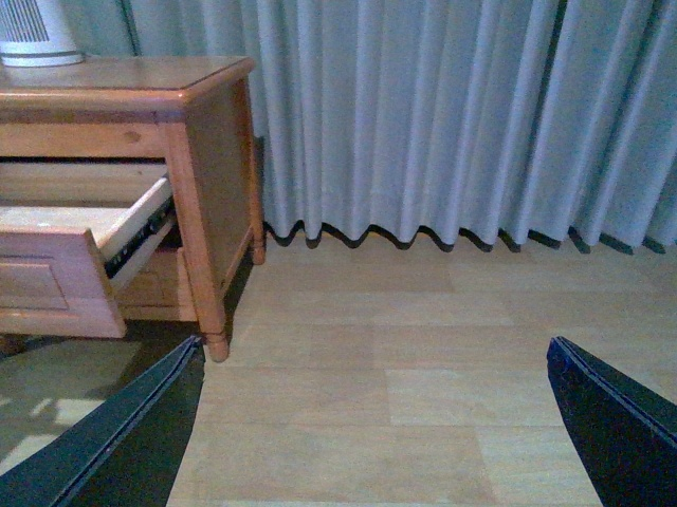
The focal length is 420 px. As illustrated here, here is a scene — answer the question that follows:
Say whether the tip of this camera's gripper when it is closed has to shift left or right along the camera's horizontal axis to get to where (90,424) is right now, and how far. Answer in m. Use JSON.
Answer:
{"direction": "left", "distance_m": 0.050}

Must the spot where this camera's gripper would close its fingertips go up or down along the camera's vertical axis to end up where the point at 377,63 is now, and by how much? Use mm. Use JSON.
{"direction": "up", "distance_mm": 453}

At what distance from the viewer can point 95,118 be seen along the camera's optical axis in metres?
0.564

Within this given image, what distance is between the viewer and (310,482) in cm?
61.3

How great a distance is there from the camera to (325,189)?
112.4cm

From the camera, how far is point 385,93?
983 millimetres

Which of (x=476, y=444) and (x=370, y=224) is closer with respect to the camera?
(x=476, y=444)

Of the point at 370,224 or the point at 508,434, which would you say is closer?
the point at 508,434

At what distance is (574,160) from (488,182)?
0.210m

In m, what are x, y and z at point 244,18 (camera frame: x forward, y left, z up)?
(0.919, 0.207, 0.529)

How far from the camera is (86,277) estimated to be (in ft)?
1.378

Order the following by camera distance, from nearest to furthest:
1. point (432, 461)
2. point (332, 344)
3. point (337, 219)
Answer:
point (432, 461)
point (332, 344)
point (337, 219)

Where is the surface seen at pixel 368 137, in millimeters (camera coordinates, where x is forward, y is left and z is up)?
(1017, -72, 292)

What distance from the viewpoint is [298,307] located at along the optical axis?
968mm

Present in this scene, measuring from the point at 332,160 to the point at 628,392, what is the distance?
1042 mm

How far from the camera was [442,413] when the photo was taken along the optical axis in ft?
2.363

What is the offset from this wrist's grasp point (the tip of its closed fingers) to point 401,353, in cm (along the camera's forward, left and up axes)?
(74.7, -11.8, -16.8)

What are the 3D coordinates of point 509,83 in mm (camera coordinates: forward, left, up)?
(955, -389, 400)

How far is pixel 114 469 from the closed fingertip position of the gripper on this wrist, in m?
0.056

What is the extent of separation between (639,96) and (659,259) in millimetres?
486

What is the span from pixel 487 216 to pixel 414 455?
700 millimetres

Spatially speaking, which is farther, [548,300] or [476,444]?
[548,300]

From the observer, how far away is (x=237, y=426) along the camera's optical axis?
693 mm

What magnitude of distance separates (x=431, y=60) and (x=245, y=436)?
2.733 ft

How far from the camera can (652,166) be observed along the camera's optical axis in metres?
1.006

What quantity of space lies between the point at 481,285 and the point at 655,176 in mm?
487

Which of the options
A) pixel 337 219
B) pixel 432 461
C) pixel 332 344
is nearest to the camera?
pixel 432 461
